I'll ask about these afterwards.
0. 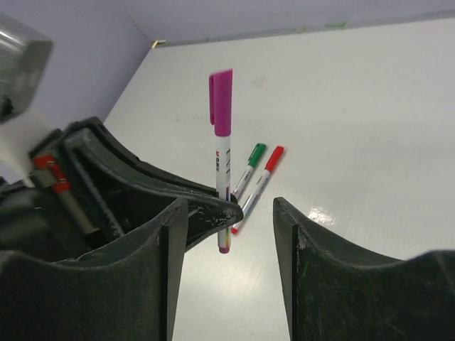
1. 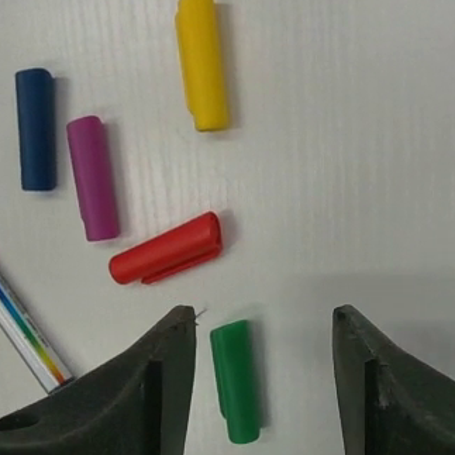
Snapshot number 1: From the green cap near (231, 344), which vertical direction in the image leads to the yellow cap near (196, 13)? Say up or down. up
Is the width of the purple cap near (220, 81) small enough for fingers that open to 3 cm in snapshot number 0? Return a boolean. true
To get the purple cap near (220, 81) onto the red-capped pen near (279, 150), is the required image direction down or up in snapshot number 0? down
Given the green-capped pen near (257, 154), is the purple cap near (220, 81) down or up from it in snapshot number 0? up
